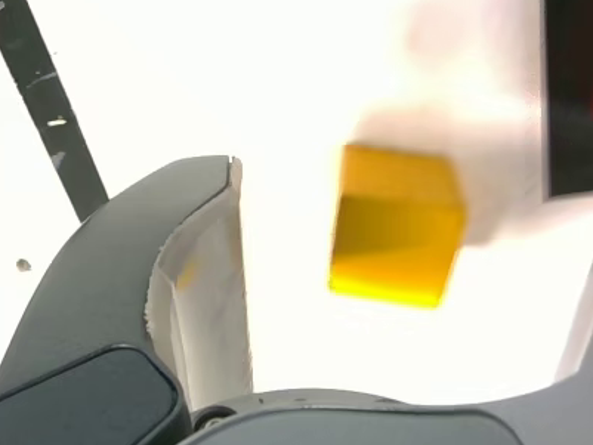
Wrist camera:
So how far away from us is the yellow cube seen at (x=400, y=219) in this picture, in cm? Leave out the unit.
18.2
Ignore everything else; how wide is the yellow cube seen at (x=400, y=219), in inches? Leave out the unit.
1.5
